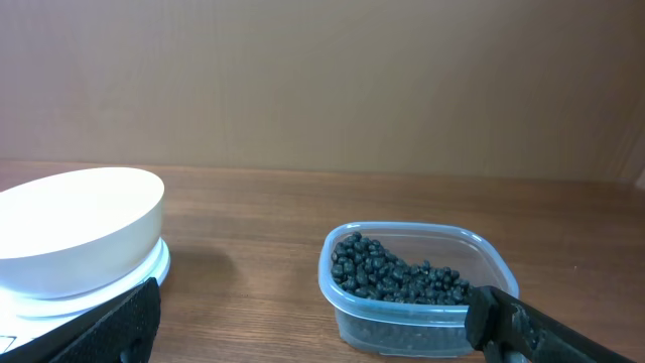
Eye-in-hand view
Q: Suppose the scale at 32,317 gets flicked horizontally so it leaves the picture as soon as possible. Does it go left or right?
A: Left
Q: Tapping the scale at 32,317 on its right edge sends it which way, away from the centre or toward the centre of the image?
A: Away from the centre
